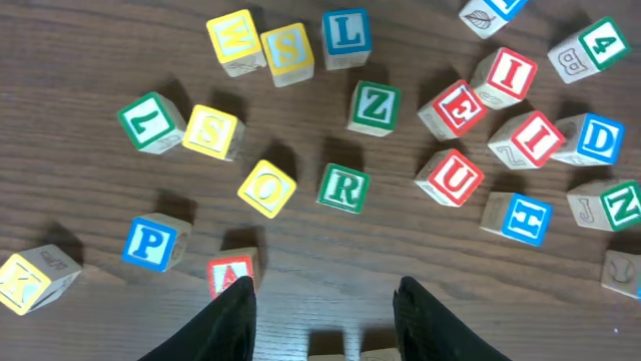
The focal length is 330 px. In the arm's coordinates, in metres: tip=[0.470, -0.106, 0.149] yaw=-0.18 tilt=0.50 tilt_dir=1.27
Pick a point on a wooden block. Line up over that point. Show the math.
Wooden block: at (595, 48)
Where the gripper would land: (307, 232)
Error right in the picture ≈ 0.201 m
Error up in the picture ≈ 0.134 m
Picture right, in the arm's axes = (cos(yaw), sin(yaw)) = (cos(-0.18), sin(-0.18)) = (0.984, -0.179)
Picture up, in the arm's axes = (-sin(yaw), cos(yaw)) = (0.179, 0.984)
Move = error right × picture right + error up × picture up = 0.201 × (0.984, -0.179) + 0.134 × (0.179, 0.984) = (0.222, 0.096) m
New position = tip + move = (0.470, -0.106) + (0.222, 0.096) = (0.692, -0.010) m
Distance to move = √(0.222² + 0.096²) = 0.242 m
Lined up before moving (within 0.02 m)? 0.242 ≥ 0.02, so no
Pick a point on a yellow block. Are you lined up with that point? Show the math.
Yellow block: at (267, 189)
Where the gripper would land: (307, 232)
Error right in the picture ≈ -0.028 m
Error up in the picture ≈ 0.032 m
Picture right, in the arm's axes = (cos(yaw), sin(yaw)) = (cos(-0.18), sin(-0.18)) = (0.984, -0.179)
Picture up, in the arm's axes = (-sin(yaw), cos(yaw)) = (0.179, 0.984)
Move = error right × picture right + error up × picture up = -0.028 × (0.984, -0.179) + 0.032 × (0.179, 0.984) = (-0.022, 0.037) m
New position = tip + move = (0.470, -0.106) + (-0.022, 0.037) = (0.448, -0.069) m
Distance to move = √((-0.022)² + 0.037²) = 0.043 m
Lined up (within 0.02 m)? 0.043 ≥ 0.02, so no
